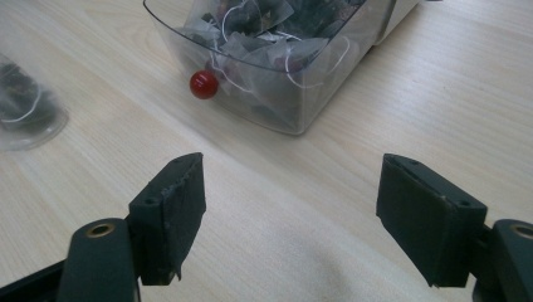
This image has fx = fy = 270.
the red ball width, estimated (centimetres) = 1.6
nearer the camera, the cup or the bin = bin
